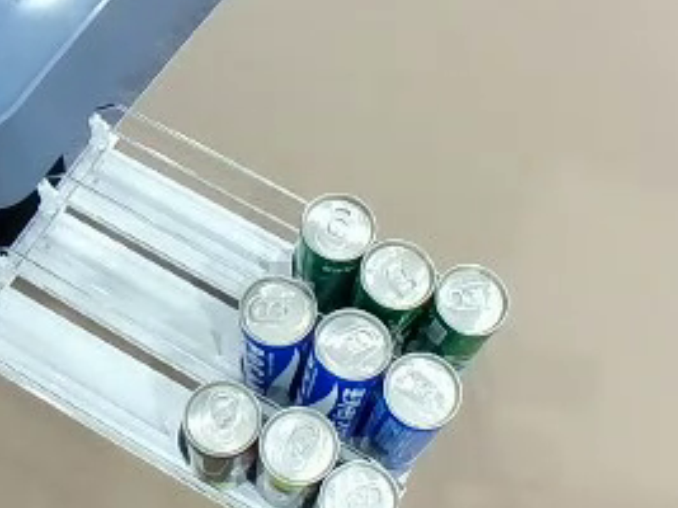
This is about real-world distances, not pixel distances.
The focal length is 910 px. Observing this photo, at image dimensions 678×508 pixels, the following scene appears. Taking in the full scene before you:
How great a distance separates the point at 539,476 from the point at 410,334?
200 millimetres

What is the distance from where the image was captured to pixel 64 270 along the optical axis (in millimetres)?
724

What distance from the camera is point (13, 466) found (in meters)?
0.650

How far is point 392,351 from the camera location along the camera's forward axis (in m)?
0.533

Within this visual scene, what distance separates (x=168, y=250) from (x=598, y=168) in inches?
15.56

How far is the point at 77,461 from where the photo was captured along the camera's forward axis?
0.658 metres

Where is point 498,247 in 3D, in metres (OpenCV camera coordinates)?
(0.137, -0.007, 0.777)

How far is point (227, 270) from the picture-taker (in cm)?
74.0

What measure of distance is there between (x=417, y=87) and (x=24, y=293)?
39.4cm

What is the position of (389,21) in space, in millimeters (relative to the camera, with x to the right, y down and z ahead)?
(50, -224, 863)

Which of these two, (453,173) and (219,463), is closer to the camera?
(219,463)

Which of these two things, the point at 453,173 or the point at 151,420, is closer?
the point at 151,420

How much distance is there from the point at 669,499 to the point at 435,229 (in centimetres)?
29.9

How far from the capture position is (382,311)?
0.550 meters

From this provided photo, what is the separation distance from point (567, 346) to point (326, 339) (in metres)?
0.293

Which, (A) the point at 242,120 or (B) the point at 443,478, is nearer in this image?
(B) the point at 443,478

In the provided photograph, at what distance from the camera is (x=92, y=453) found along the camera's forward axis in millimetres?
662

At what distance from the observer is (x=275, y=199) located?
0.763 m

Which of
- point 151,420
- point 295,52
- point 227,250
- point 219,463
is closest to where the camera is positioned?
point 219,463

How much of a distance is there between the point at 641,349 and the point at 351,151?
0.303m

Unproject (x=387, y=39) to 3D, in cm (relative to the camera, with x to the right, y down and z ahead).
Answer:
(4.6, -20.4, 85.4)

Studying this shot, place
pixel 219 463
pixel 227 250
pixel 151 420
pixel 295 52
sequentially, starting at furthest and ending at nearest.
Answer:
pixel 295 52
pixel 227 250
pixel 151 420
pixel 219 463

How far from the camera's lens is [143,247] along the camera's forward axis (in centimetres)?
74.5
